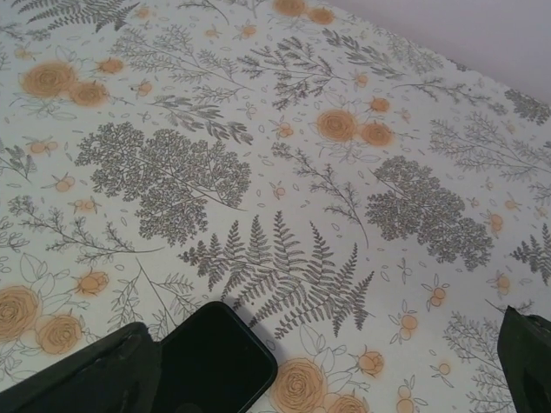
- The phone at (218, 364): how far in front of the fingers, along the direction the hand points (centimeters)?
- Roughly 11.4 centimeters.
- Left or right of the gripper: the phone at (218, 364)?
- Left.
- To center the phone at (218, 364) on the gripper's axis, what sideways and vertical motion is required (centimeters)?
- 8.3 centimeters left, 13.9 centimeters down.
